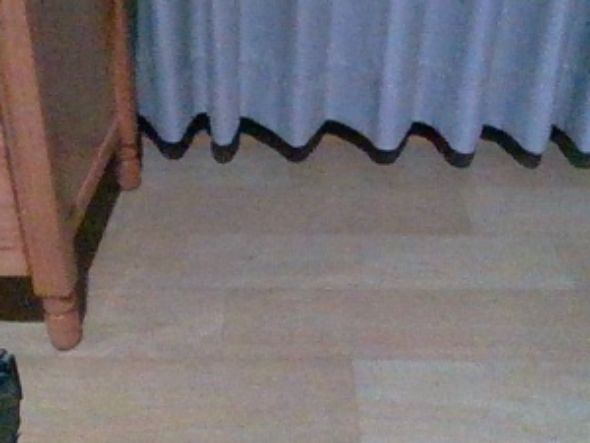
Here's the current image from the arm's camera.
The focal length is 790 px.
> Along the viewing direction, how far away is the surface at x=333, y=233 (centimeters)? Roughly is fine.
About 109 centimeters
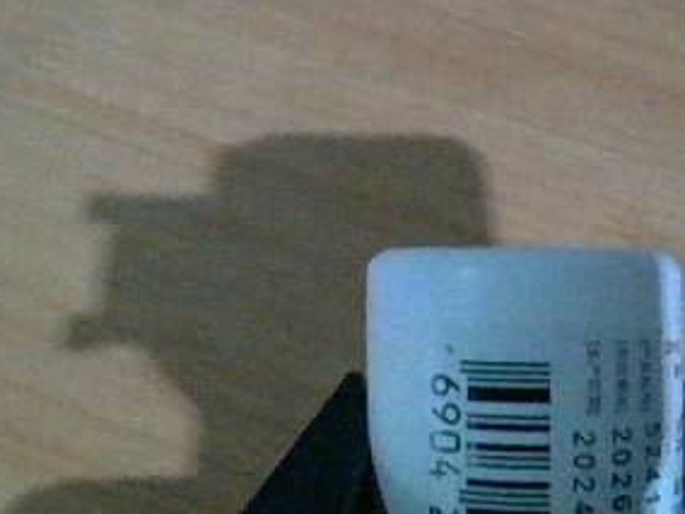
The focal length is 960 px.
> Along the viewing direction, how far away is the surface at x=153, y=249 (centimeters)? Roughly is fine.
About 16 centimeters
